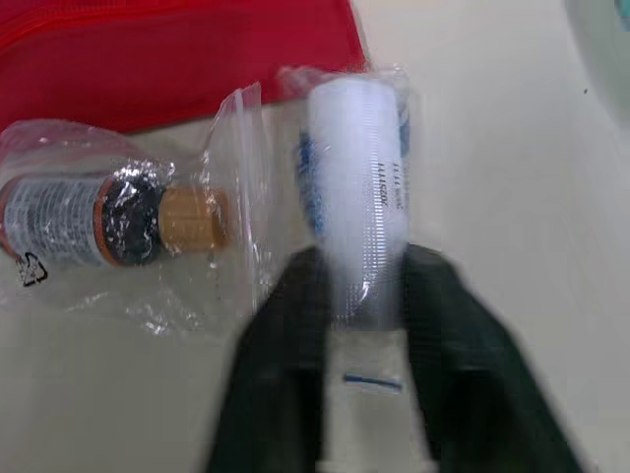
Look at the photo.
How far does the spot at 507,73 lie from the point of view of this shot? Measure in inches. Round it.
It's roughly 5 in from the lens.
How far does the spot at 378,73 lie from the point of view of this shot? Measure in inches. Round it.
It's roughly 5 in from the lens.
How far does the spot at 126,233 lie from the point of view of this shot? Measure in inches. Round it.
It's roughly 5 in from the lens.
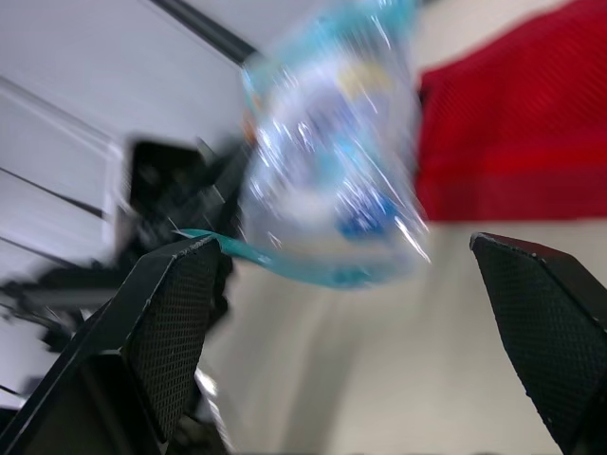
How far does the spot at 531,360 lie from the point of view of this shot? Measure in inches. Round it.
It's roughly 3 in from the lens.
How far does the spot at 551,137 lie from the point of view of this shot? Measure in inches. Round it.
It's roughly 9 in from the lens.
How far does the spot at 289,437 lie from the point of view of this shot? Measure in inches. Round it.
It's roughly 12 in from the lens.
